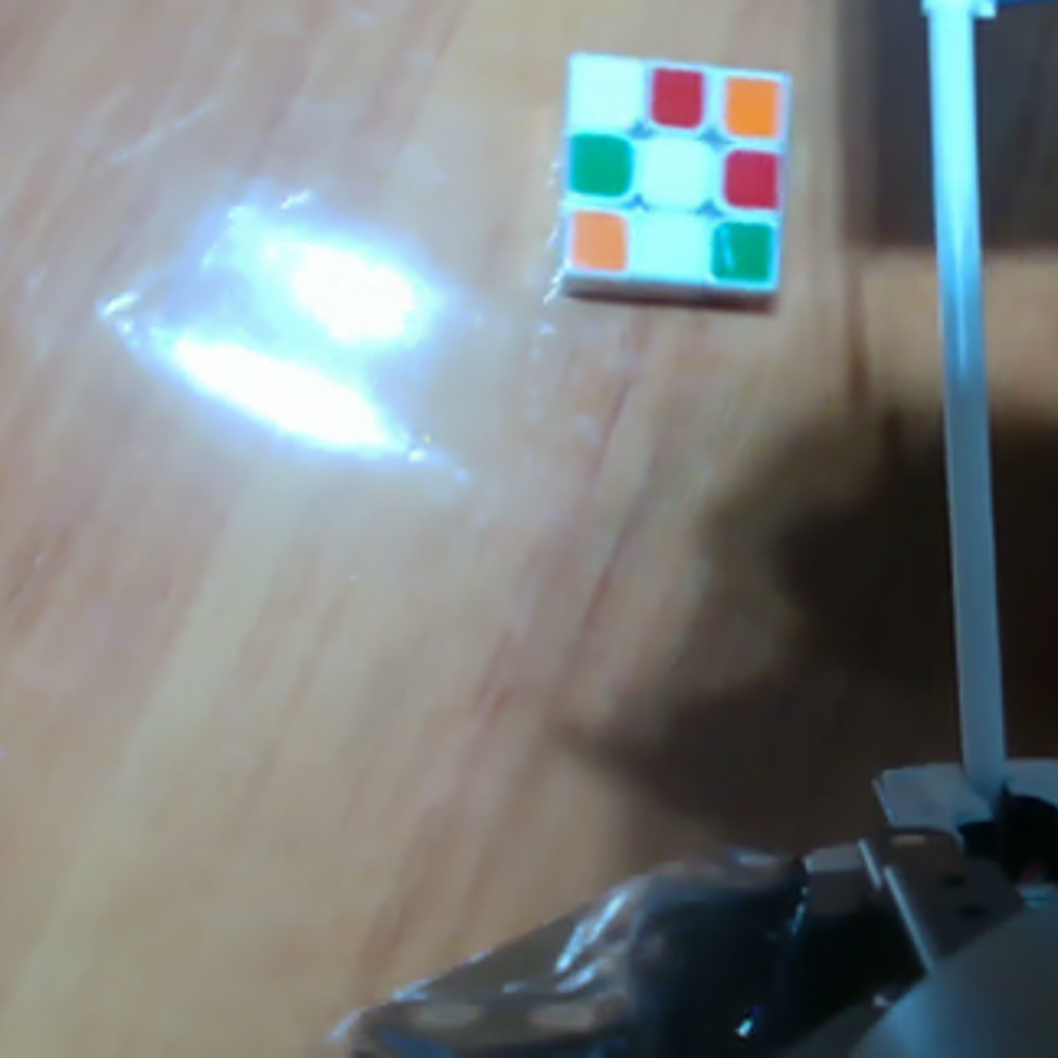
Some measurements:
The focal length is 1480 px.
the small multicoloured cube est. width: 6 cm
